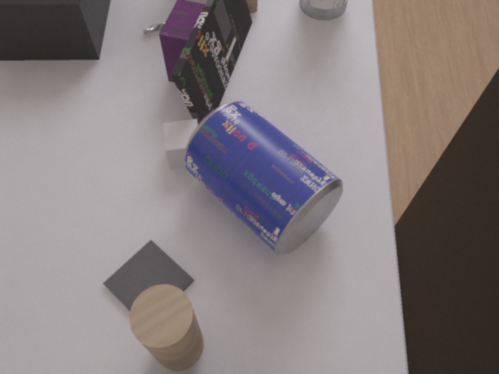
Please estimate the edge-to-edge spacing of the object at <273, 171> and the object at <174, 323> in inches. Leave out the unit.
2.9
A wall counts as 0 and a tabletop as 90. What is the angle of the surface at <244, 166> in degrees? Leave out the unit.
61
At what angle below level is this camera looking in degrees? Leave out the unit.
60
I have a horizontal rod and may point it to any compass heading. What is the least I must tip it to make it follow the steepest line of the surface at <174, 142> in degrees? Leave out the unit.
0
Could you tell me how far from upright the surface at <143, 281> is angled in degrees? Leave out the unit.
90
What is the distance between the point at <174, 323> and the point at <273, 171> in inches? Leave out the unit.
4.9
